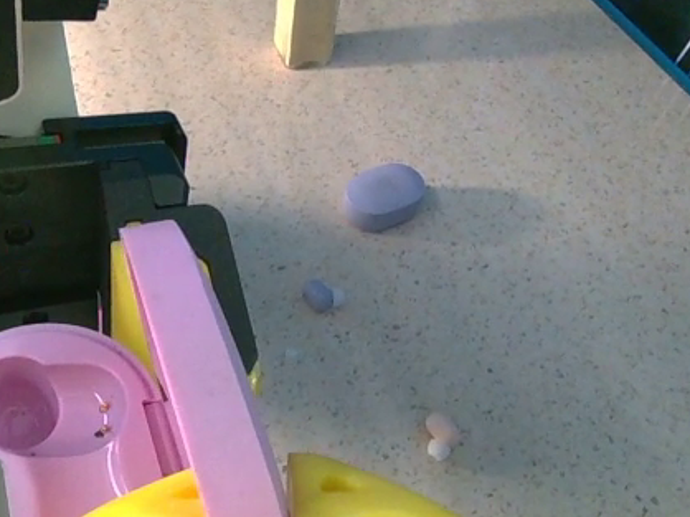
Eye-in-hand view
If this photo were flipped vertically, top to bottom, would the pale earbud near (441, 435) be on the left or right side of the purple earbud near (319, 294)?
Right.
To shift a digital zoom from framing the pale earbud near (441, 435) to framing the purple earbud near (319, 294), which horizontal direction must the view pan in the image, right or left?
Left.
